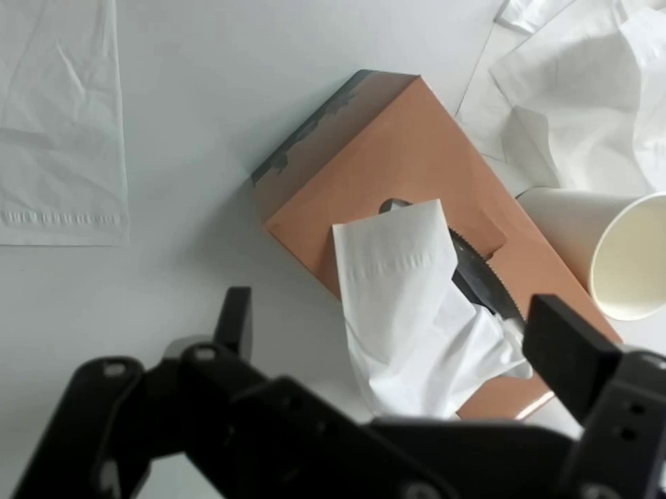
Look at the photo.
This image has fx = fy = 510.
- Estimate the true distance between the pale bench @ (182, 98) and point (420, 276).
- Close to 21.7 centimeters.
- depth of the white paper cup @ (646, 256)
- The camera is 37.5 centimeters from the white paper cup @ (646, 256).
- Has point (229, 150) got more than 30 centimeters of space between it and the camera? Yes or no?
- Yes.
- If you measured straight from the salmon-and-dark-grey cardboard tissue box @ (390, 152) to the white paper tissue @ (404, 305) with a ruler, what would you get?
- Roughly 8.1 centimeters.
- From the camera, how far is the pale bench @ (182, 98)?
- 35.8 centimeters.
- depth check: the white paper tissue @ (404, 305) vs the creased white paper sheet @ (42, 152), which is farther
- The farther one is the creased white paper sheet.
